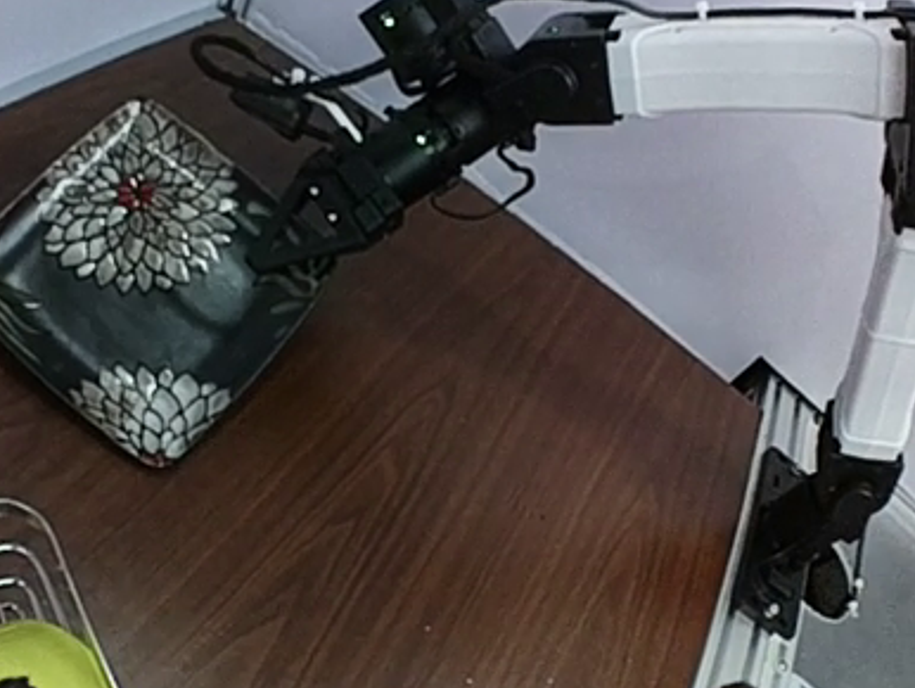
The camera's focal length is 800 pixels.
Operator: Let's figure out how wide the dark patterned plate is.
Robot: Roughly 0.186 m
Operator: Give the depth of the dark patterned plate relative to the camera.
Robot: Roughly 0.468 m
